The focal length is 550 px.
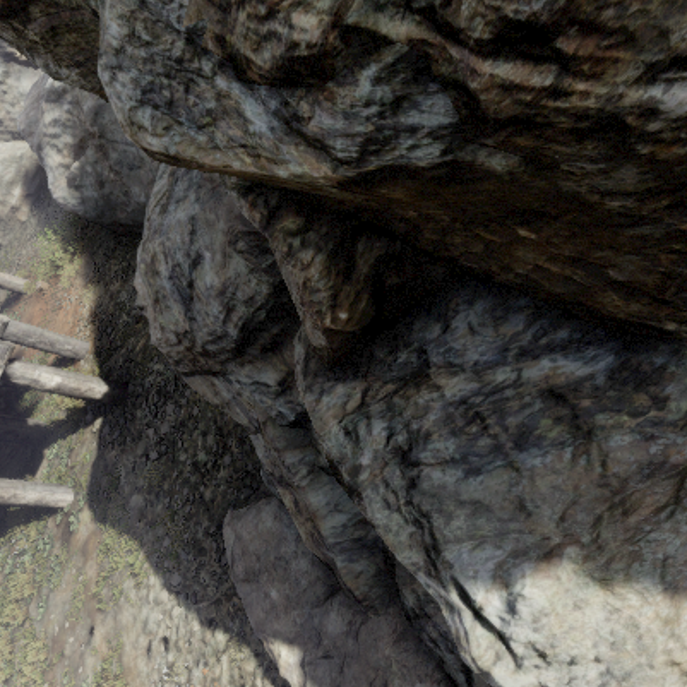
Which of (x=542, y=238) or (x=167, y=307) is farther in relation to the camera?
(x=167, y=307)

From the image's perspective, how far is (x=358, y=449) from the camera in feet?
11.2

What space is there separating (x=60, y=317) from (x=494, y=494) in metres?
13.7

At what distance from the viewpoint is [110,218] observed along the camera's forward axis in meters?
12.7

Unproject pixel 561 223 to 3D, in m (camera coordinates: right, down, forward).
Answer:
(0.76, -0.42, 1.84)

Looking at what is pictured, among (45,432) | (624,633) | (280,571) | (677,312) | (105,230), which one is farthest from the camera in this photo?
(105,230)

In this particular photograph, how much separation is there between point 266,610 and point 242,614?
1292 millimetres

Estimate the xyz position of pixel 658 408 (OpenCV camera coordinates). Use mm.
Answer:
(1478, 287, 2584)

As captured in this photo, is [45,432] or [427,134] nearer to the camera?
[427,134]

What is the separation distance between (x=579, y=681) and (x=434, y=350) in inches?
64.8

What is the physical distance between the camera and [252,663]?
7.61 meters

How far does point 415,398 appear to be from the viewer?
3.20 meters

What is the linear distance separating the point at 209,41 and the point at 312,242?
1462 mm

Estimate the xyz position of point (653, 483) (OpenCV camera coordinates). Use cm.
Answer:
(141, 62, 256)

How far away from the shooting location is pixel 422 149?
57.6 inches

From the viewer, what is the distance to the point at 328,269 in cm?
306

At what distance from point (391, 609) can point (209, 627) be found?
374cm

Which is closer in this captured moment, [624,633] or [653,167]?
[653,167]

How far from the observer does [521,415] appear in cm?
285

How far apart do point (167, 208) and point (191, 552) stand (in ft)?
17.4

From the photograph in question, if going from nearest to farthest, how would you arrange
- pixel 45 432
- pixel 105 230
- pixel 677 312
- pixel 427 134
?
pixel 427 134, pixel 677 312, pixel 45 432, pixel 105 230

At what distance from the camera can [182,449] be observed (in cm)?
962

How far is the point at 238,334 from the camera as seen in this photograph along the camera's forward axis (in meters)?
5.60
